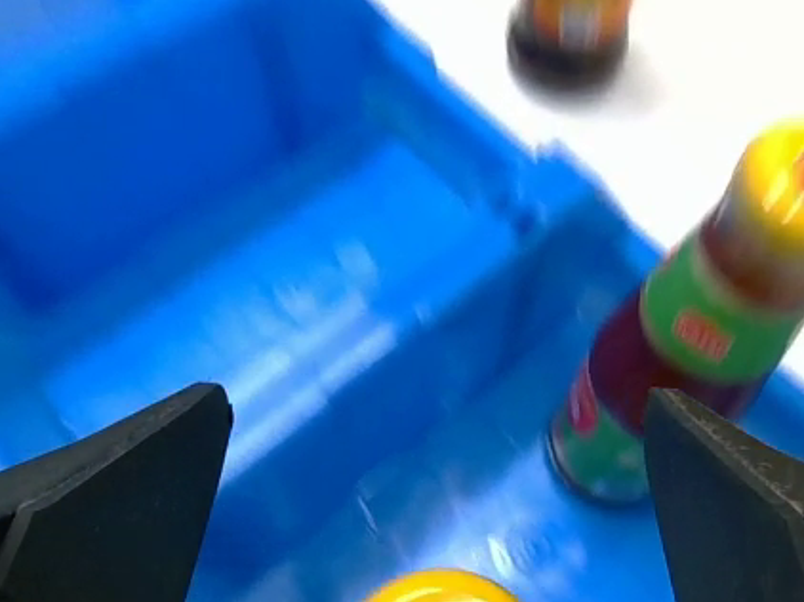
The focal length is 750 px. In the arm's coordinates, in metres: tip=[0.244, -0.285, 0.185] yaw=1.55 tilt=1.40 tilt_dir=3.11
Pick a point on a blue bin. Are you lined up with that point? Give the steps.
Blue bin: at (164, 160)
Going straight down, the gripper lands at: (413, 572)
Gap right in the picture ≈ -0.112 m
Gap up in the picture ≈ 0.156 m
Picture right, in the arm's axes = (cos(yaw), sin(yaw)) = (cos(1.55), sin(1.55)) = (0.021, 1.000)
Picture up, in the arm's axes = (-sin(yaw), cos(yaw)) = (-1.000, 0.021)
Move = gap right * picture right + gap up * picture up = -0.112 * (0.021, 1.000) + 0.156 * (-1.000, 0.021) = (-0.158, -0.109) m
Goal = tip + move = (0.244, -0.285) + (-0.158, -0.109) = (0.086, -0.394) m
Length of the move = sqrt((-0.158)^2 + (-0.109)^2) = 0.192 m
Lined up (within 0.02 m)? 0.192 >= 0.02, so no
